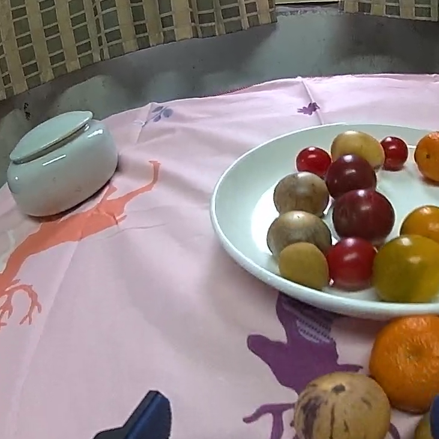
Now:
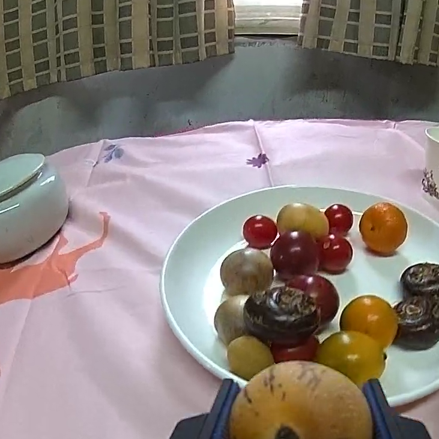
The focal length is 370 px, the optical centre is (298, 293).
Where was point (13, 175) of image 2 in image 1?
[59, 129]
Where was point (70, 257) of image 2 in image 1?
[119, 201]
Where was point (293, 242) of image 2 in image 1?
[348, 166]
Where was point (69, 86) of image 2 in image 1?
[113, 64]
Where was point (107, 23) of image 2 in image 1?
[145, 1]
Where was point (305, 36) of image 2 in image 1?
[346, 1]
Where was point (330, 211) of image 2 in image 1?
[384, 143]
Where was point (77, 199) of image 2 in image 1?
[126, 153]
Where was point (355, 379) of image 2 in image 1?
[418, 283]
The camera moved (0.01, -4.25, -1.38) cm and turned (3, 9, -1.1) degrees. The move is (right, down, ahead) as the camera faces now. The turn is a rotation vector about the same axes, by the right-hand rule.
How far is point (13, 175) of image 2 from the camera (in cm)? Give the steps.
Match in image 1: (59, 129)
Lens distortion: too large to triangulate
Estimated depth ~ 28.4 cm
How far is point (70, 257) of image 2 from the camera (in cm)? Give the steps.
Match in image 1: (119, 201)
Lens distortion: too large to triangulate
Estimated depth ~ 31.5 cm
